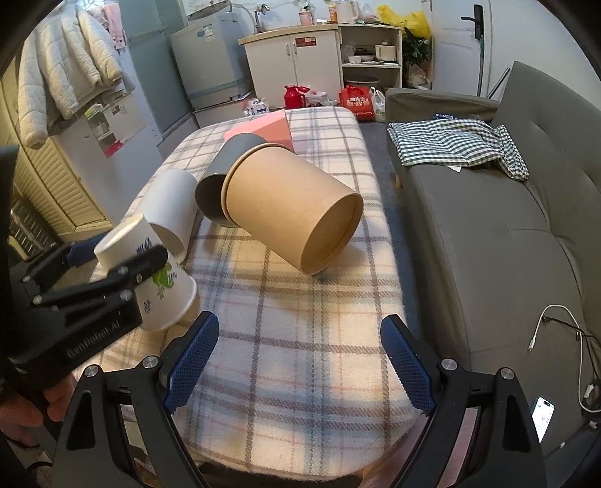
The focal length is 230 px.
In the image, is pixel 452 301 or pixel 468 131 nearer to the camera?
pixel 452 301

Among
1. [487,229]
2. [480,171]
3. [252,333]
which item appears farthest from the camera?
[480,171]

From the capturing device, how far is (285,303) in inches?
7.27

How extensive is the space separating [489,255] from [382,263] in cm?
40.5

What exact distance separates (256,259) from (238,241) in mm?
34

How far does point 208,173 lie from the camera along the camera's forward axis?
0.656 feet

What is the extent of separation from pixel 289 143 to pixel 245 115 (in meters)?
1.650

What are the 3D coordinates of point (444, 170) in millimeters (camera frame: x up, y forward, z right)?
(247, 576, 435)

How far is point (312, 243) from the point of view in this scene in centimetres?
15.4

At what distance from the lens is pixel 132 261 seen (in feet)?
0.405

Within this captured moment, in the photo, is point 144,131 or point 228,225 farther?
point 144,131

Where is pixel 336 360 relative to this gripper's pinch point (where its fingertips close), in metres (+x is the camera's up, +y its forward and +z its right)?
(-0.041, 0.022, 0.024)

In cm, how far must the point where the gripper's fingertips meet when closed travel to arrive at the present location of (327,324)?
4.7

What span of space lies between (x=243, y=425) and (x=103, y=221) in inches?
63.54

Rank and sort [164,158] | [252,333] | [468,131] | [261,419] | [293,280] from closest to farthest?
[261,419]
[252,333]
[293,280]
[468,131]
[164,158]

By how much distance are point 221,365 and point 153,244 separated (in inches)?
4.23

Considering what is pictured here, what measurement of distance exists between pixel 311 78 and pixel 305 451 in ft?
6.487

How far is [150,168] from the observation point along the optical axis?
4.062ft

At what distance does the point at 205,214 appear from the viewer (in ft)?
0.768

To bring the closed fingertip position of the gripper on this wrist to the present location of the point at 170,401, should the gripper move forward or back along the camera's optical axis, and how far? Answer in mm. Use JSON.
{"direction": "back", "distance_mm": 72}

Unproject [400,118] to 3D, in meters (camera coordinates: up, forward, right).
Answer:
(0.558, 0.788, 0.418)

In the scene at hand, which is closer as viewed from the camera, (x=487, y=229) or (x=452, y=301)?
(x=452, y=301)

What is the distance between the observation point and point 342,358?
0.151 metres

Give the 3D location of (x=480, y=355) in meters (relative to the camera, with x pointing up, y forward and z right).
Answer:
(-0.181, 0.284, 0.315)

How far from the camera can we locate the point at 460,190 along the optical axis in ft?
1.707

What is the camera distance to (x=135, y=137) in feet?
3.449

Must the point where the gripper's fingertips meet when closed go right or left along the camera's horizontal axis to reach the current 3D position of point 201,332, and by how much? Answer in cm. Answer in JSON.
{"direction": "left", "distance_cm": 4.5}
